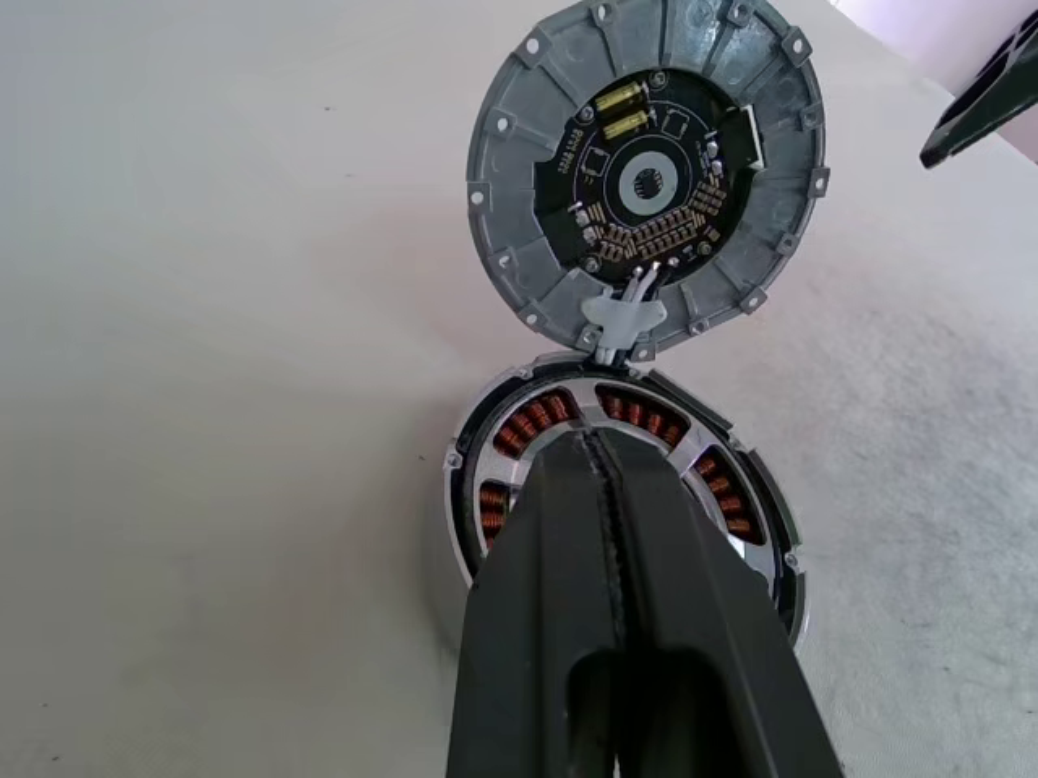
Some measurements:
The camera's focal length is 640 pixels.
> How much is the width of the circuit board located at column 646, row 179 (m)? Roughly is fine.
0.04 m.
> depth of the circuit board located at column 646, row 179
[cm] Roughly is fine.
14 cm.
